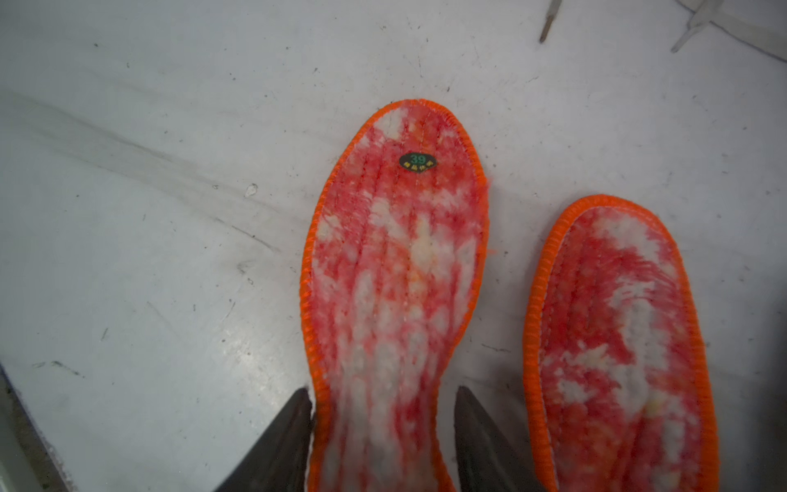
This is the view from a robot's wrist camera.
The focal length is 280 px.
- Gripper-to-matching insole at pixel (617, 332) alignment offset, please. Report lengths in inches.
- Right: 4 inches, up: 0 inches.
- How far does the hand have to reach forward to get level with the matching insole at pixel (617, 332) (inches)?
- Approx. 1 inch.
